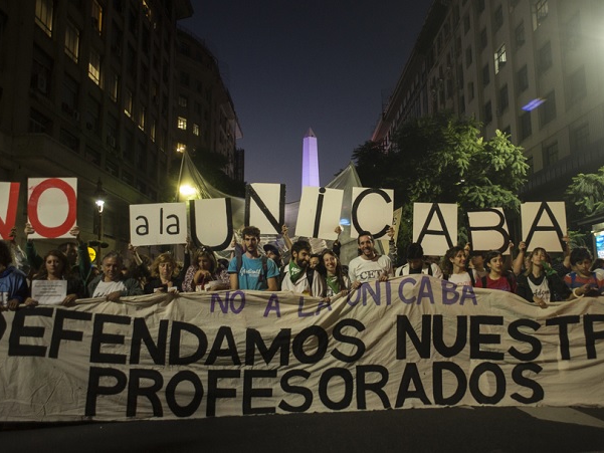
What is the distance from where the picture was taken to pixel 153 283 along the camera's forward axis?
6.41 m

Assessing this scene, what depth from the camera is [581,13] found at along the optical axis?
24.0 m

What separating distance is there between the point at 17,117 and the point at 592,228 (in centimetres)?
2037

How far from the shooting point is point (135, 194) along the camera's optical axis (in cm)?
3254

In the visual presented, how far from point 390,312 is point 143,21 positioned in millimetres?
37747

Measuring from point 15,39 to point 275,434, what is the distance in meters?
20.6

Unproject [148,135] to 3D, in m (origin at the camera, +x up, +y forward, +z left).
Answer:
(6.37, 37.97, 10.66)

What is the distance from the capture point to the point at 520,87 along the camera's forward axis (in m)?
30.8

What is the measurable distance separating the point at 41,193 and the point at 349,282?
4.07 m

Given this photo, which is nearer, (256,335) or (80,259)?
(256,335)

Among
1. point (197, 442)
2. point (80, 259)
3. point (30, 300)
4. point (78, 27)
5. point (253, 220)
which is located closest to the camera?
point (197, 442)

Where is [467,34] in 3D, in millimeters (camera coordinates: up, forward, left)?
(13899, 37760, -12013)

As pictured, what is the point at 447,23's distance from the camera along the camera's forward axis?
141 ft

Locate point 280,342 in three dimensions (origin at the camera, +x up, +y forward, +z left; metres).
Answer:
(-1.08, 4.99, 0.19)

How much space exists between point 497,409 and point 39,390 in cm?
412

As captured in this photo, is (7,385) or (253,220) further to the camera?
(253,220)

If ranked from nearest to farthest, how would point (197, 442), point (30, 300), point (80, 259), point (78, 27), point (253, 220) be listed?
point (197, 442) → point (30, 300) → point (80, 259) → point (253, 220) → point (78, 27)

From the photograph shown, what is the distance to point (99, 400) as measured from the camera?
15.7 ft

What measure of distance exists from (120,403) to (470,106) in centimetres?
3757

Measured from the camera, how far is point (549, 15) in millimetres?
26826

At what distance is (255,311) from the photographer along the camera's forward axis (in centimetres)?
511

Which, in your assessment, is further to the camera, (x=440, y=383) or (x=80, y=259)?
(x=80, y=259)

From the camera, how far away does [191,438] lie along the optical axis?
428cm
